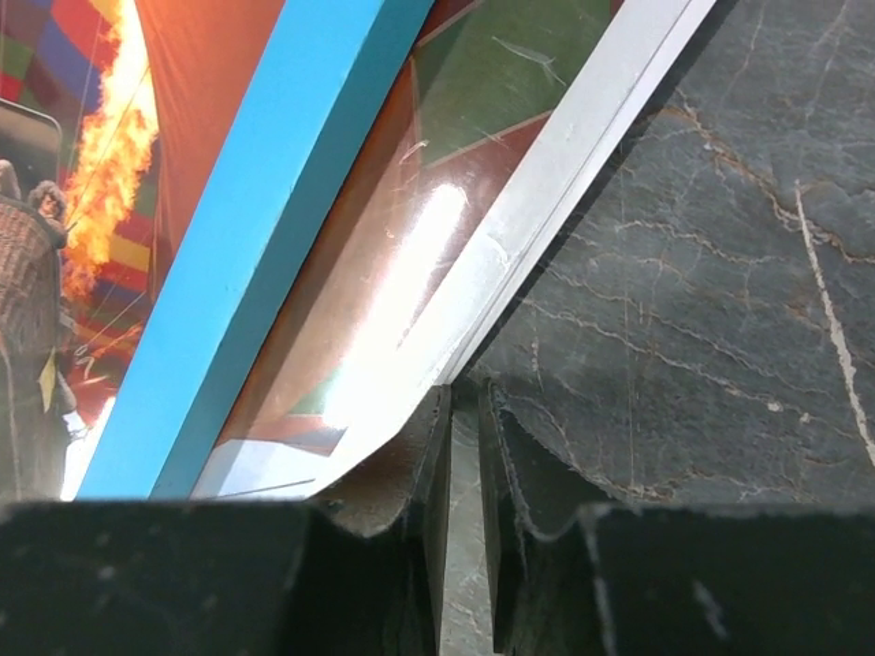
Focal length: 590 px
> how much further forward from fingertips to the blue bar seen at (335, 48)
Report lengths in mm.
About 43 millimeters.
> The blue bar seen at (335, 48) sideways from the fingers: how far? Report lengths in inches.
1.1 inches to the left.
